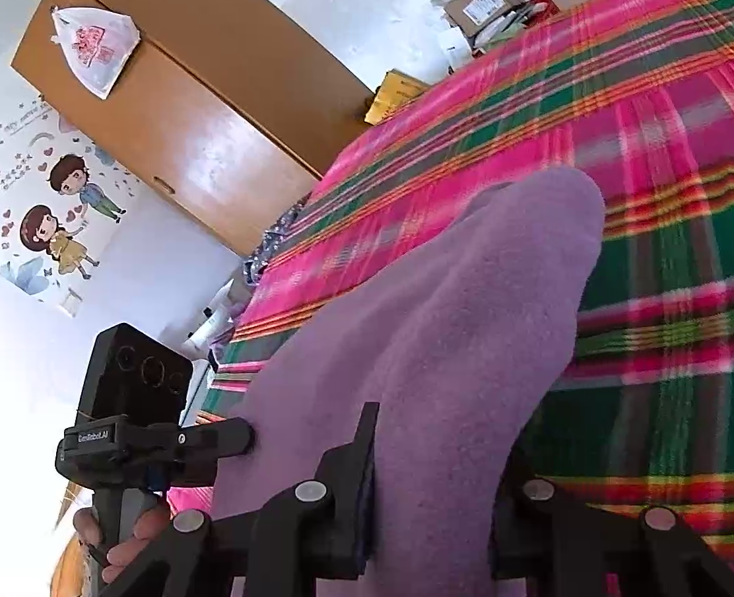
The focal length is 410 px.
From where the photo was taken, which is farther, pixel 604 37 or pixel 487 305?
pixel 604 37

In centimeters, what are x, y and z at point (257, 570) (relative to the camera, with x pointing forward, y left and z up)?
(5.7, 2.1, -4.7)

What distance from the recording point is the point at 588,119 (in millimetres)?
241

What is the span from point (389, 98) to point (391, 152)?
1.04m

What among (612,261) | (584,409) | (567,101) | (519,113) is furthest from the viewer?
(519,113)

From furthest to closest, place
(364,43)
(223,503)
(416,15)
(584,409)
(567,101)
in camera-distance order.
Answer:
(364,43) → (416,15) → (567,101) → (223,503) → (584,409)

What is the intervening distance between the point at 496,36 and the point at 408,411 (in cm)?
129.8

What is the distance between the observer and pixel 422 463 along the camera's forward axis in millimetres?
83

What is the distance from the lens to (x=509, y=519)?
7.1cm

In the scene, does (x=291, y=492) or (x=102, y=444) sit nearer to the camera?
(x=291, y=492)

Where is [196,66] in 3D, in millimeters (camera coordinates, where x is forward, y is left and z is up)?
(1090, 588, 752)

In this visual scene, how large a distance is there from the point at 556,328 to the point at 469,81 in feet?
1.66

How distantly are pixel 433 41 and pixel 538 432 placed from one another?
1524 millimetres

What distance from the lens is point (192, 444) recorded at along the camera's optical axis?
0.19 meters

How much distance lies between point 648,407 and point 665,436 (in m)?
0.01

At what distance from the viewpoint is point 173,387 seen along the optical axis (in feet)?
0.95

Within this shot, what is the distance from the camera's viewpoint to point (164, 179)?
131.8 cm

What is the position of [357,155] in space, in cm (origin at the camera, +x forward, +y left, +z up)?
(68.5, 2.2, 25.1)

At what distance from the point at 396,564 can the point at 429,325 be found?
0.196 ft

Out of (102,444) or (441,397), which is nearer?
(441,397)

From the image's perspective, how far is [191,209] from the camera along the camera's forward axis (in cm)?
139.0

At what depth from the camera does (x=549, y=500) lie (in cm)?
7.0

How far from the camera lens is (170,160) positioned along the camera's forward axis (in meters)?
1.27
